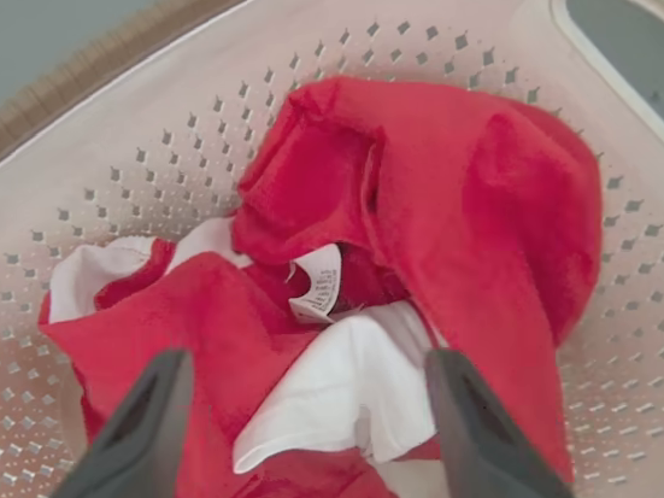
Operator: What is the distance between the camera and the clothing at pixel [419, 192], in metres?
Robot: Around 0.222 metres.
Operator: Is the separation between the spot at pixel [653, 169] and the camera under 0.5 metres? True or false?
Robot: True
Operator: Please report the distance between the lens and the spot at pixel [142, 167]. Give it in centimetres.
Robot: It's roughly 23.6 centimetres from the lens.
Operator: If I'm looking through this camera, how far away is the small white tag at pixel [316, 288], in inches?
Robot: Roughly 10.2 inches.
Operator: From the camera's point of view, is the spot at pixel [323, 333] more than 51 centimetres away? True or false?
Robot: False
